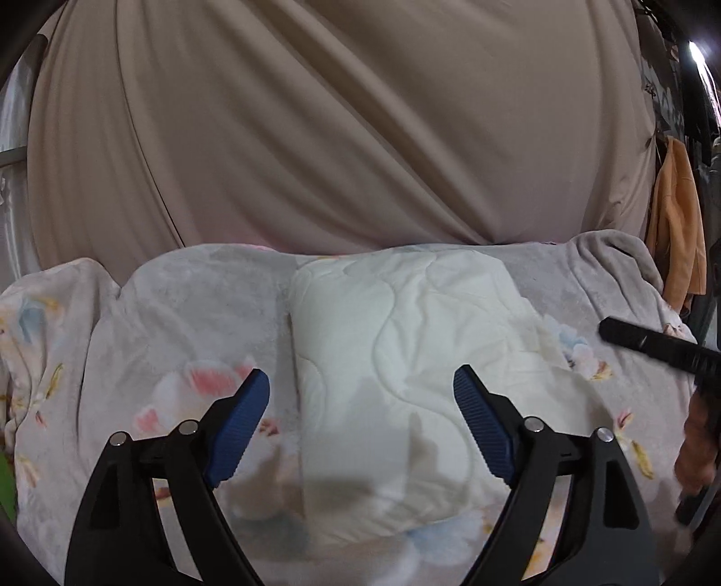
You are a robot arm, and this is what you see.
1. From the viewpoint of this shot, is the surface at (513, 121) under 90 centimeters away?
Yes
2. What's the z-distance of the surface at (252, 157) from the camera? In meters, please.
0.389 meters
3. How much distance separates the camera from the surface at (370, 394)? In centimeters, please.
17.9 centimeters
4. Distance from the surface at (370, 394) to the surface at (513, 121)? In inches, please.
20.6 inches
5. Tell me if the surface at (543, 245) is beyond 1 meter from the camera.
No
